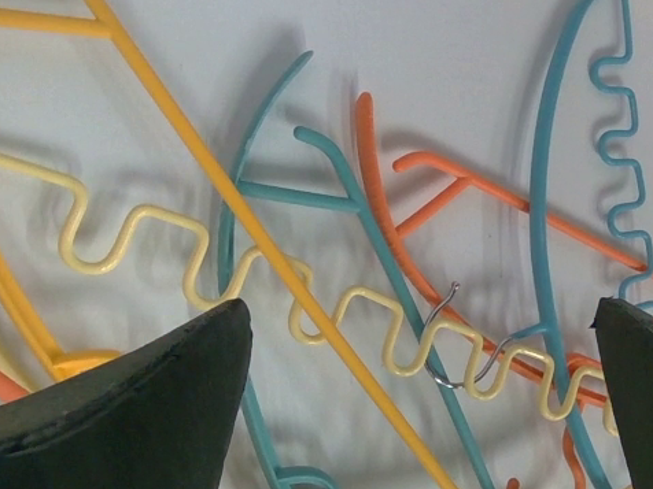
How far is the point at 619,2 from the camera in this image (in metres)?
0.36

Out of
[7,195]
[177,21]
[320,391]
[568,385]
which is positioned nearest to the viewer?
[7,195]

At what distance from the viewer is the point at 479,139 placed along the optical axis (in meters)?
0.32

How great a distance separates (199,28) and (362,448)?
214mm

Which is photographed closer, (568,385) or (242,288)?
(242,288)

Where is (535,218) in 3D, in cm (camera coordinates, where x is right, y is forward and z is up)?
(11.7, 31.6, 1.5)

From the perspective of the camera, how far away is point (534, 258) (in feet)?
1.04

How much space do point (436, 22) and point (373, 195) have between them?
0.349ft

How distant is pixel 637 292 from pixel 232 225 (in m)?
0.27

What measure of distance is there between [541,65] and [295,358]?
22.4cm

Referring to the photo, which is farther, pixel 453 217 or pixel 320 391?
pixel 453 217

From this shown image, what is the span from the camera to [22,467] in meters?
0.07

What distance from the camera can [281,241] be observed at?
0.28 metres

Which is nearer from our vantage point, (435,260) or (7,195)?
(7,195)

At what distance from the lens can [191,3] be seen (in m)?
0.27

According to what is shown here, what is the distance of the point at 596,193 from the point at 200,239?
0.25 meters

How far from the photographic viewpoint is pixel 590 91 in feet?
1.16

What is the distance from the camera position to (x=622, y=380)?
12.2cm

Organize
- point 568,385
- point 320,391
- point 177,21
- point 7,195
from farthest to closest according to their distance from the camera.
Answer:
1. point 568,385
2. point 320,391
3. point 177,21
4. point 7,195

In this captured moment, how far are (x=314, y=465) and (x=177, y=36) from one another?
0.679 feet

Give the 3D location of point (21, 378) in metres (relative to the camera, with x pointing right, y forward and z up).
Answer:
(-0.112, 0.243, -0.050)

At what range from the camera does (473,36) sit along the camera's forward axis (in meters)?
0.32

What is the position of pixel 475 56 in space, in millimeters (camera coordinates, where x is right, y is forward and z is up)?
(84, 322, 106)
